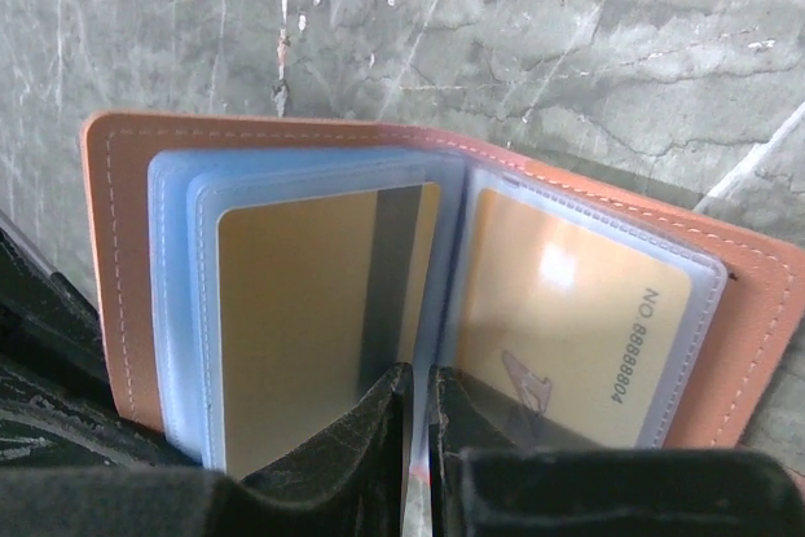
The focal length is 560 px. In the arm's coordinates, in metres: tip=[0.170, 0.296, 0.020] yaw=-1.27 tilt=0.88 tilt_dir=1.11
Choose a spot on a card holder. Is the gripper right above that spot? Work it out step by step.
Card holder: pixel (765, 290)
Where the gripper would land: (449, 365)
Gap right in the picture ≈ 0.075 m
Gap up in the picture ≈ 0.036 m
Picture right, in the arm's axes = (cos(yaw), sin(yaw)) = (cos(-1.27), sin(-1.27)) = (0.296, -0.955)
Picture up, in the arm's axes = (-sin(yaw), cos(yaw)) = (0.955, 0.296)
Move = gap right × picture right + gap up × picture up = 0.075 × (0.296, -0.955) + 0.036 × (0.955, 0.296) = (0.057, -0.061) m
Target = tip + move = (0.170, 0.296) + (0.057, -0.061) = (0.227, 0.235) m
Distance to move = √(0.057² + (-0.061)²) = 0.083 m
Lined up (within 0.02 m)? 0.083 ≥ 0.02, so no
